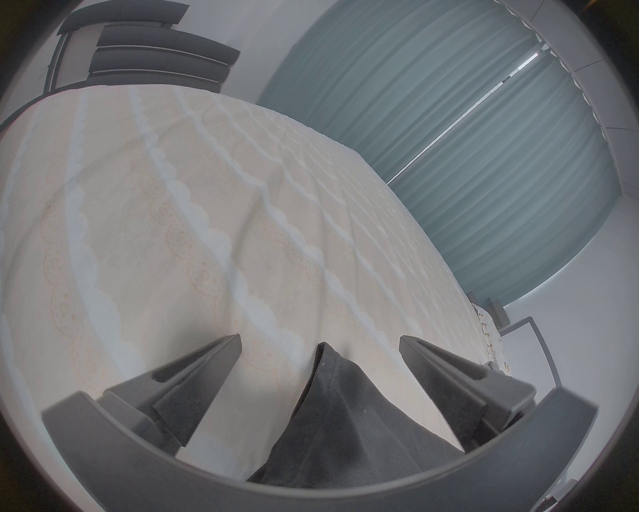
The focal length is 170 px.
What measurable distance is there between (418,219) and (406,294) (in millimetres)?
1332

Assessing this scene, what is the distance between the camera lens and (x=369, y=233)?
297mm

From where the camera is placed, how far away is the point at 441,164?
3.511 feet

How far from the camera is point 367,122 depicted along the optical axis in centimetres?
119.5

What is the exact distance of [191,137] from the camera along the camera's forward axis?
0.476 feet

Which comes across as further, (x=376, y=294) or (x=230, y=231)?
(x=376, y=294)

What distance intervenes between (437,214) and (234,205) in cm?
155.9

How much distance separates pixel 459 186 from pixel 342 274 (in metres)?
1.514

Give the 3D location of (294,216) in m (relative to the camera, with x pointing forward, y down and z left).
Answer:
(0.182, -0.043, 0.026)

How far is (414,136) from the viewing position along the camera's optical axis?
1.077 m

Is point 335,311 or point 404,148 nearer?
point 335,311

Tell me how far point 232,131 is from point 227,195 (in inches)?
6.30

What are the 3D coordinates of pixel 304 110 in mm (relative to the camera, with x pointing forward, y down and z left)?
(1376, -1425, 143)

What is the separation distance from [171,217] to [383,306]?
0.741ft

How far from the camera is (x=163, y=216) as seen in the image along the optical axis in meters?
0.089

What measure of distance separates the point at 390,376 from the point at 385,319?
64mm

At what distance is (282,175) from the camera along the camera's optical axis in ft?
0.711

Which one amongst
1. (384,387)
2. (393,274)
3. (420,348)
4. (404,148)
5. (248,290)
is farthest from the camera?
(404,148)

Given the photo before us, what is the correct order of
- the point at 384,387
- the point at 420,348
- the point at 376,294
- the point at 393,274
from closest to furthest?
the point at 420,348
the point at 384,387
the point at 376,294
the point at 393,274

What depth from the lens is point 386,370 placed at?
0.144 metres

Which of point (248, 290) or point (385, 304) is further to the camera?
point (385, 304)

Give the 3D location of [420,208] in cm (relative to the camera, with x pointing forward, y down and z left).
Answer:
(128.5, -40.4, -85.0)

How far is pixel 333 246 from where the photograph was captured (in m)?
0.197
